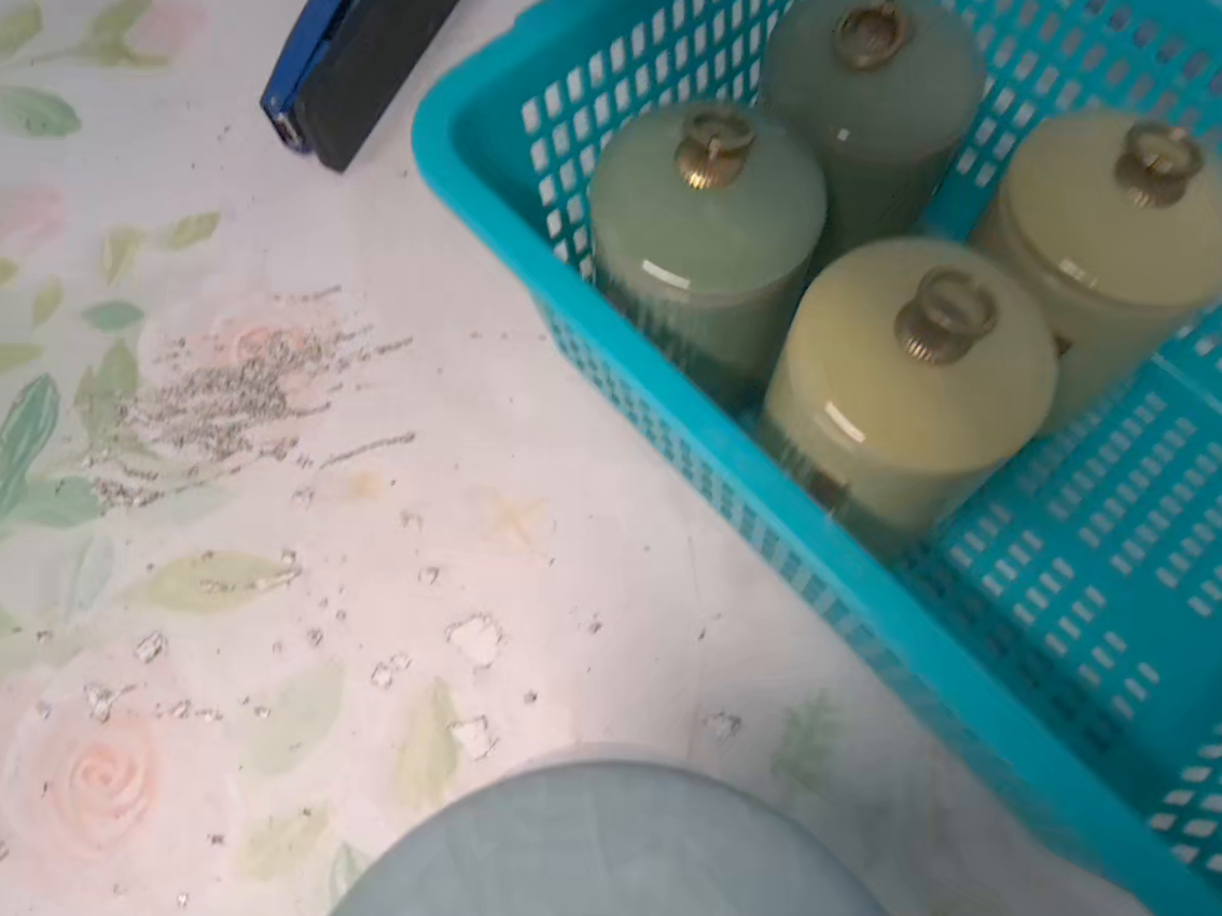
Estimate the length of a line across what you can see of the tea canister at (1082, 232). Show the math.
Actual size ≈ 7.7 cm
Opposite edges: (1015, 151), (1168, 335)
Size in the image = sqrt((1168 - 1015)^2 + (335 - 151)^2) = 239 px
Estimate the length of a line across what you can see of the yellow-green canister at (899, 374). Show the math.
Actual size ≈ 7.4 cm
Opposite edges: (812, 286), (994, 469)
Size in the image = sqrt((994 - 812)^2 + (469 - 286)^2) = 258 px
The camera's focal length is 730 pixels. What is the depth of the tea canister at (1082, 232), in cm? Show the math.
Distance = focal length * actual size / size in the image = 730 * 7.7 / 239 = 23.5 cm
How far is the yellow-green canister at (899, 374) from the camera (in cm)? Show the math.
Distance = focal length * actual size / size in the image = 730 * 7.4 / 258 = 20.9 cm
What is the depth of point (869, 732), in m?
0.273
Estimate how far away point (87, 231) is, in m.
0.352
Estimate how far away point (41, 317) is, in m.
0.335
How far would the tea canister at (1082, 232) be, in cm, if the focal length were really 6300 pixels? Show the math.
Distance = focal length * actual size / size in the image = 6300 * 7.7 / 239 = 203.0 cm
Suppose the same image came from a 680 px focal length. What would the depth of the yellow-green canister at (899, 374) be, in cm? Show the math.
Distance = focal length * actual size / size in the image = 680 * 7.4 / 258 = 19.5 cm
